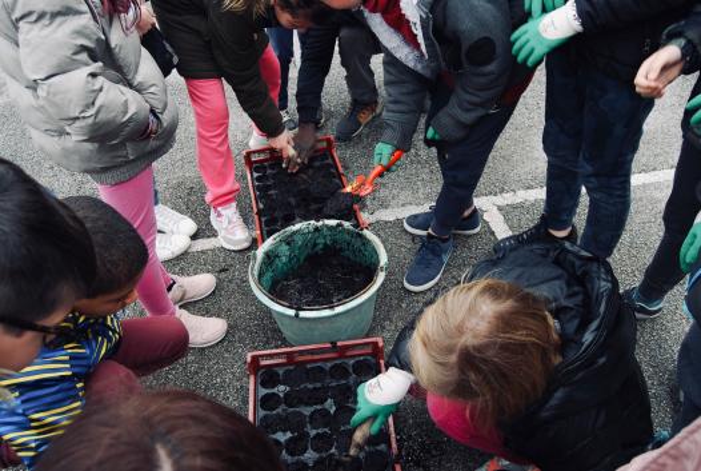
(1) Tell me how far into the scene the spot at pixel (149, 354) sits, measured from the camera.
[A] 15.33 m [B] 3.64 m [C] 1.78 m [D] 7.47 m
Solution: C
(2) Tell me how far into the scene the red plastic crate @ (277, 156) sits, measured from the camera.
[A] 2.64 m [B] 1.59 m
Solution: A
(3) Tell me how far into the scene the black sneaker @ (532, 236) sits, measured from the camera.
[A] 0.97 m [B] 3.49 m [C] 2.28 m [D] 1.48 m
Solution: C
